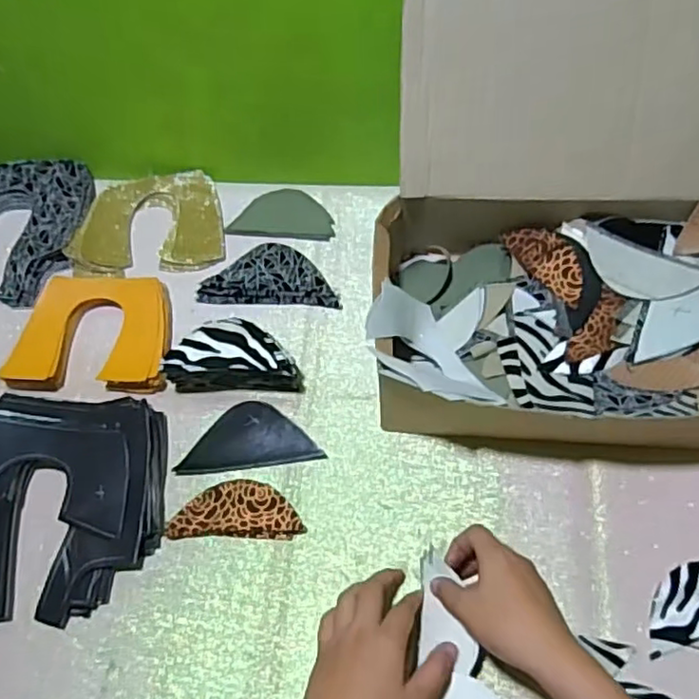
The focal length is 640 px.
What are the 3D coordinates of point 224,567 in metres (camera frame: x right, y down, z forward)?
(-0.105, 0.183, 0.538)

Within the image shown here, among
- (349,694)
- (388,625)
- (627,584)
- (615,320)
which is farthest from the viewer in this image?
(615,320)

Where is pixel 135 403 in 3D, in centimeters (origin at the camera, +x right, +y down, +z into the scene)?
(-19.7, 4.9, 58.9)

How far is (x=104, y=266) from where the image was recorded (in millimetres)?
699

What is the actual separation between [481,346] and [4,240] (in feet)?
1.803

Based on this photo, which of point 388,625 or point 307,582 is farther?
point 307,582

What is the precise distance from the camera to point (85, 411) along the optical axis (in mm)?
589

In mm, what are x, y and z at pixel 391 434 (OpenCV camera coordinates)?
(39, 78, 584)

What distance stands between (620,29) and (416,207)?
8.57 inches

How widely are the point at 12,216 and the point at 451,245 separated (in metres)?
0.503

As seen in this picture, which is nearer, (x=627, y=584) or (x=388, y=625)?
(x=388, y=625)

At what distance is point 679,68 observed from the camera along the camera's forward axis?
0.525 metres

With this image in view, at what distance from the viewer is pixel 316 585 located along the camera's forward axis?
1.732 feet

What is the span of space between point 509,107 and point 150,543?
486mm

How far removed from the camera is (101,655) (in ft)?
1.670

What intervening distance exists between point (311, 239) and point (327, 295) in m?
0.086

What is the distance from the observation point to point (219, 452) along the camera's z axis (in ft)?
1.927

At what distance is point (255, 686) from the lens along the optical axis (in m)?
0.495

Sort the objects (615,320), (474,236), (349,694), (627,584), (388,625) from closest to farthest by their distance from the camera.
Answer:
(349,694)
(388,625)
(627,584)
(615,320)
(474,236)

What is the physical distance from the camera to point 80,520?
545mm

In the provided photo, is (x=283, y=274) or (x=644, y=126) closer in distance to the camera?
(x=644, y=126)

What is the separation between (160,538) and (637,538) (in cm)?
40.0

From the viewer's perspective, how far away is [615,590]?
1.667 ft
